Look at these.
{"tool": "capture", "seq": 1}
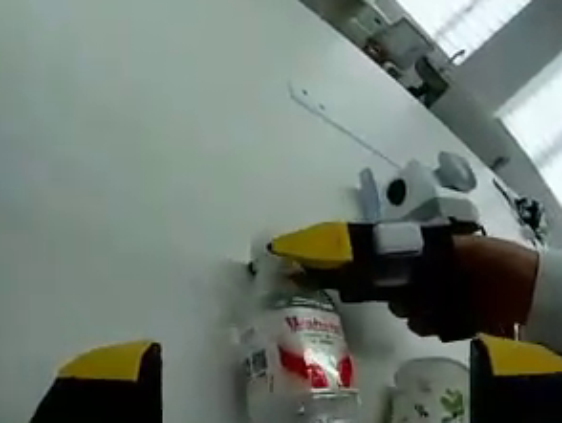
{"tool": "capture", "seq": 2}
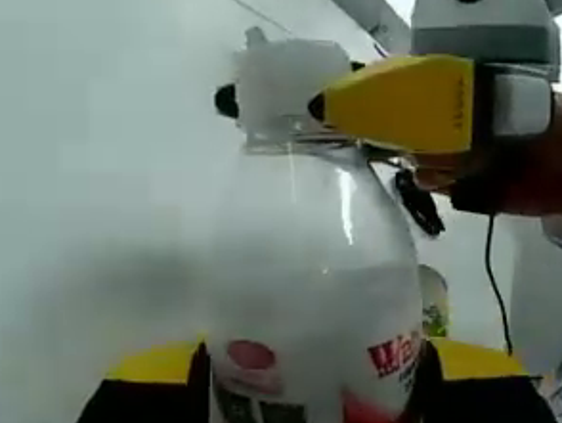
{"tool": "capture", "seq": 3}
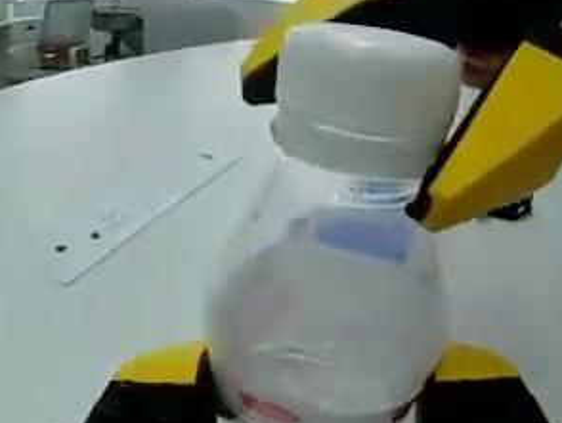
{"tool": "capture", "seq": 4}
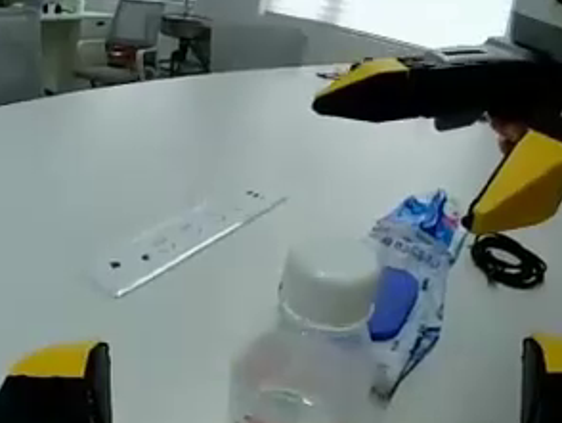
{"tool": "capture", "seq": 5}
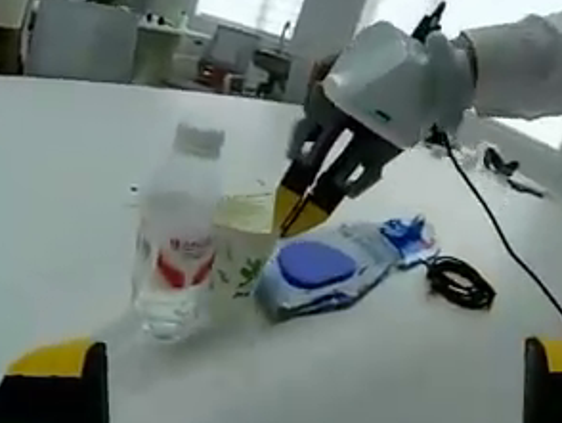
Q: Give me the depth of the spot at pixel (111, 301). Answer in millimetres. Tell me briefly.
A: Roughly 325 mm from the viewpoint.
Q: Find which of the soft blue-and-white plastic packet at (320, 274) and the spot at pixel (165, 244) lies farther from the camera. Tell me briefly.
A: the soft blue-and-white plastic packet at (320, 274)
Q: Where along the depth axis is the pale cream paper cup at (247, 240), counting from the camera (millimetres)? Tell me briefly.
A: Maybe 314 mm.
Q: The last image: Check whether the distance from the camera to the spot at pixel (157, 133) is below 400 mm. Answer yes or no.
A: no
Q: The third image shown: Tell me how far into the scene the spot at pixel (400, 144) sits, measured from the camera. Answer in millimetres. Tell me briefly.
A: Maybe 60 mm.
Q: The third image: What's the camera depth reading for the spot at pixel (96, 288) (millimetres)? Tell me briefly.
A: Looks like 263 mm.
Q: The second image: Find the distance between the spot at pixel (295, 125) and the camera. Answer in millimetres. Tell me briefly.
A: It's 96 mm away.
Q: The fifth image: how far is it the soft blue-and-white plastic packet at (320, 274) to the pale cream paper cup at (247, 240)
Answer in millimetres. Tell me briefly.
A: About 159 mm, straight-line.
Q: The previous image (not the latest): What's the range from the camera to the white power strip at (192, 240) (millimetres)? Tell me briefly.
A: 428 mm from the camera.
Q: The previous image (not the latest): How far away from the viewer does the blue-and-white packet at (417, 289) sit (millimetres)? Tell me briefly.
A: Looks like 393 mm.
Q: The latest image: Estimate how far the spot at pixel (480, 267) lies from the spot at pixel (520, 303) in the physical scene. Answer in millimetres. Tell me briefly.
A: That's roughly 103 mm.
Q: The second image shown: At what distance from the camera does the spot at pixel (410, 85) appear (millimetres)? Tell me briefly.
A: 93 mm, roughly.
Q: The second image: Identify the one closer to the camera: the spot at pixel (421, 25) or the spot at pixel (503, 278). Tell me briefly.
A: That's the spot at pixel (421, 25).
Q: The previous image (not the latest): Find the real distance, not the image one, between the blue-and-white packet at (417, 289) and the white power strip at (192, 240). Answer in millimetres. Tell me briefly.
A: Best guess: 243 mm.
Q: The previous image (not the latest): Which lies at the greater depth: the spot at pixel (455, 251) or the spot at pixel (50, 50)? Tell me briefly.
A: The spot at pixel (50, 50) is the more distant one.
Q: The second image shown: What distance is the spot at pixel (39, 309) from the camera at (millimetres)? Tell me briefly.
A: 114 mm or so.
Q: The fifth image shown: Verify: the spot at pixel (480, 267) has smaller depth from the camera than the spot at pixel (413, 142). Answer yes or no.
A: no
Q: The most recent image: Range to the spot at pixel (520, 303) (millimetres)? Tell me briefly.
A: That's 532 mm.
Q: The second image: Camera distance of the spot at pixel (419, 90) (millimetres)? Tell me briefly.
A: Looks like 94 mm.
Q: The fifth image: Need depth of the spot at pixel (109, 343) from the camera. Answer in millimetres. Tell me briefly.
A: Close to 284 mm.
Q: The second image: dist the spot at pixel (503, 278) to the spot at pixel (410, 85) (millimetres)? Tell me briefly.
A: Close to 870 mm.
